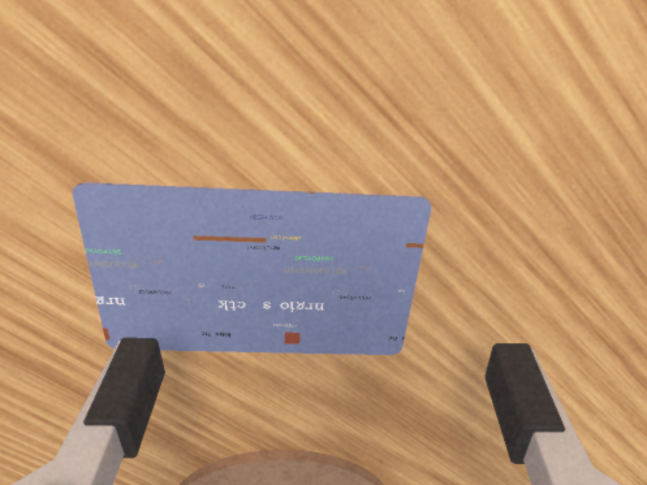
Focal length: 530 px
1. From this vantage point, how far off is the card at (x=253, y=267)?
Approx. 5.5 inches
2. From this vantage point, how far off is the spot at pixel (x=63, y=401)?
Approx. 6.6 inches
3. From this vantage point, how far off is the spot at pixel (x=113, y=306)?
Approx. 5.7 inches
